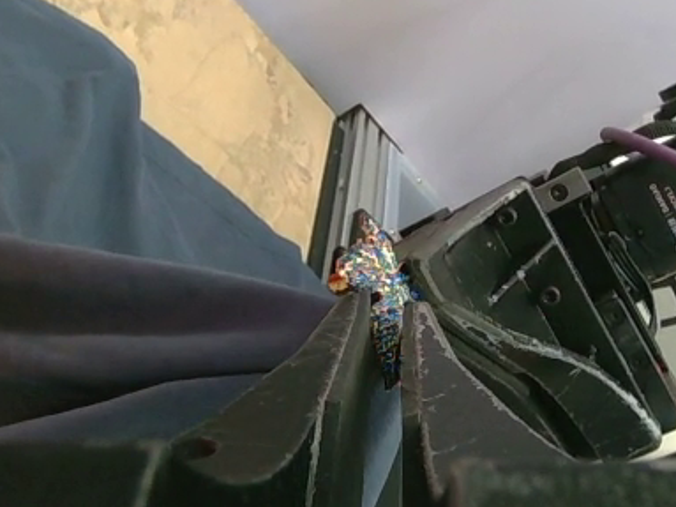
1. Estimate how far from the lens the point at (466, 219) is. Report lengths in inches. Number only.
8.0
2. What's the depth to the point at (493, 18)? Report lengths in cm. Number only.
80.2
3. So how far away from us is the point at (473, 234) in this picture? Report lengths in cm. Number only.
20.7
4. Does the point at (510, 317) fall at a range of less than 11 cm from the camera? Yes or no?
No
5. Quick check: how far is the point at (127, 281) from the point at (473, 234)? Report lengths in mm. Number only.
116
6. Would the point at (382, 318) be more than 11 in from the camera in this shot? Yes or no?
No
